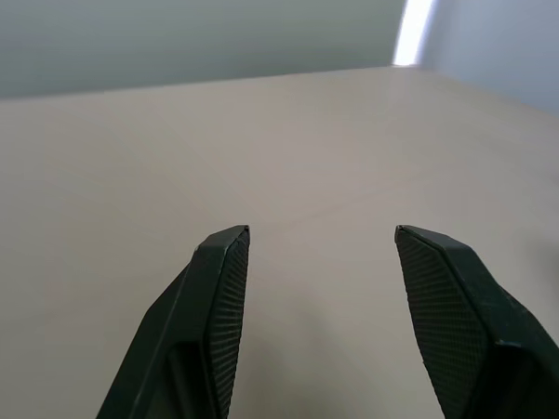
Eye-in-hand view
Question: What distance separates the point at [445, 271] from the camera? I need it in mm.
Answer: The depth is 71 millimeters.

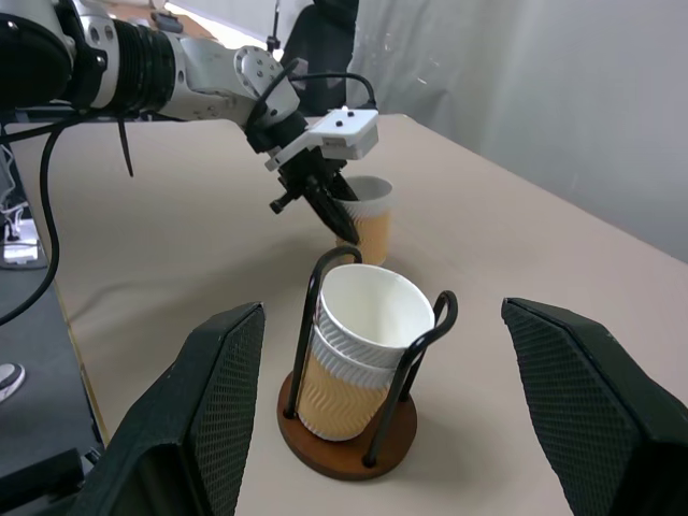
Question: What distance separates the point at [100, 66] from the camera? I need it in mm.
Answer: The depth is 283 millimeters.

